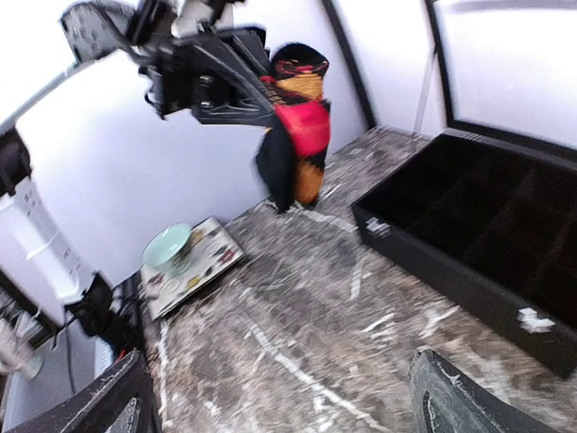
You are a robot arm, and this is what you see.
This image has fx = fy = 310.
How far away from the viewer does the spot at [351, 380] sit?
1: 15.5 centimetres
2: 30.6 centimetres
2
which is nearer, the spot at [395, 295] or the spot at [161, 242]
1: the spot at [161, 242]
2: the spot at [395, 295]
2
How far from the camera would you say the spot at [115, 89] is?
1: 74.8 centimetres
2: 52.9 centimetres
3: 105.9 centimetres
2
